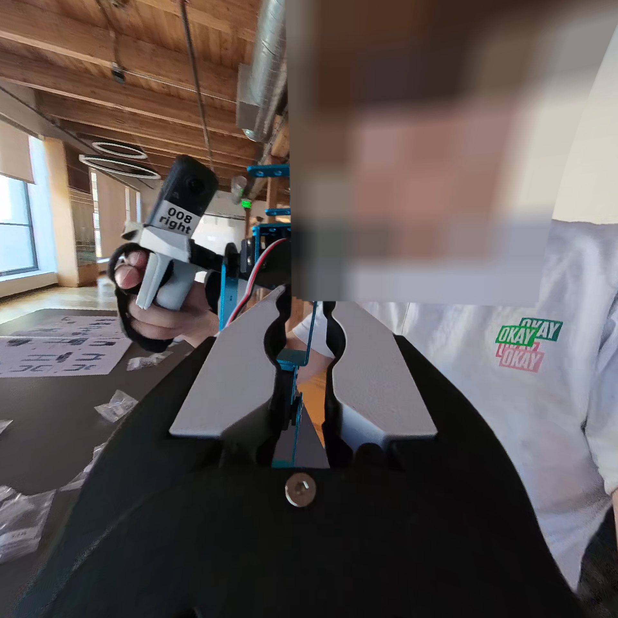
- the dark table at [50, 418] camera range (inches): 15.9
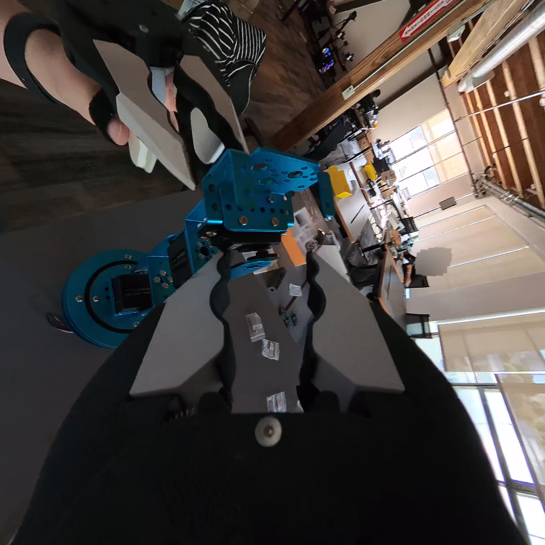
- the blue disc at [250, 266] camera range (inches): 6.6
